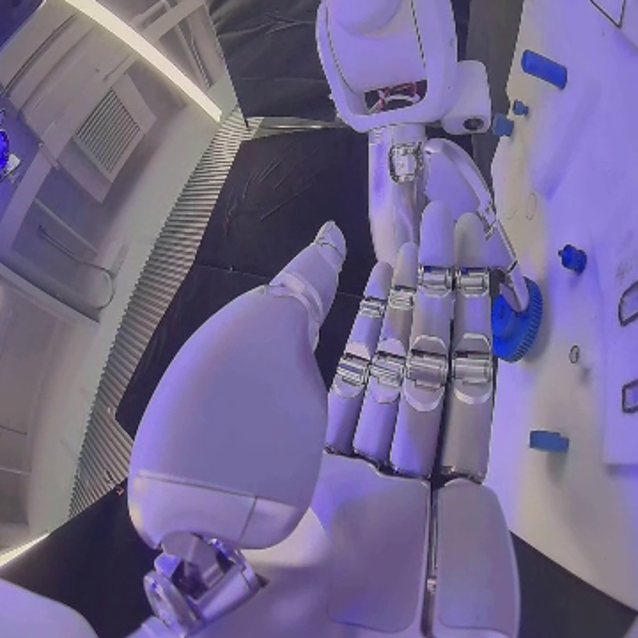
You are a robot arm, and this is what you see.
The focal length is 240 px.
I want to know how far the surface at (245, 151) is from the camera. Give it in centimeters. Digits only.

126.9

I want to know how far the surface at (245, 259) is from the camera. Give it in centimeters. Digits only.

101.6

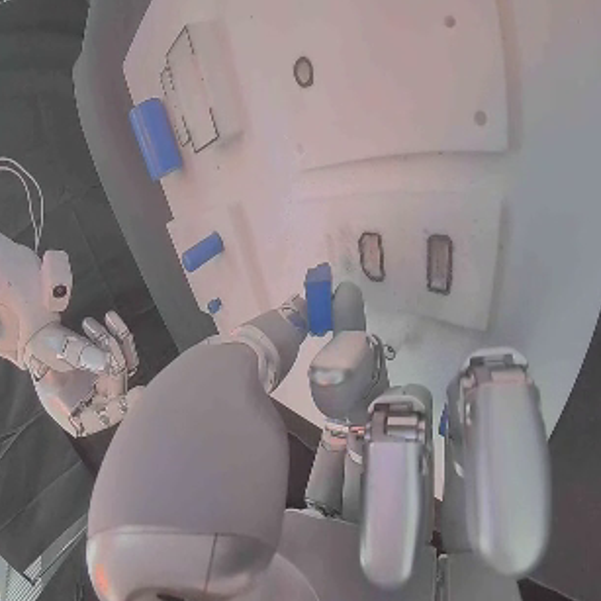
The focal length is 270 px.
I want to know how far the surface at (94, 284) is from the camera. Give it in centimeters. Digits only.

89.2

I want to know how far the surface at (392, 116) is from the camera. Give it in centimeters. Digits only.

10.2

